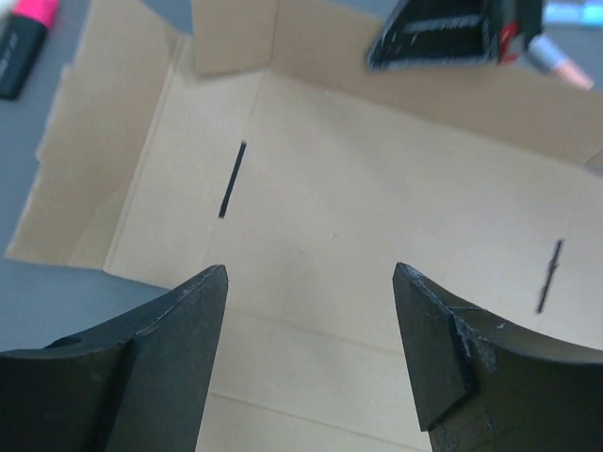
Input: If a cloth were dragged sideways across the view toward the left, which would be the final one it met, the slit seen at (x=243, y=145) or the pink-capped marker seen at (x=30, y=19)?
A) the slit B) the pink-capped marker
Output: B
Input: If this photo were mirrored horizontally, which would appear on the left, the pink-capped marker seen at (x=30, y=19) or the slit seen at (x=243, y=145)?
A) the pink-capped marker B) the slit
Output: B
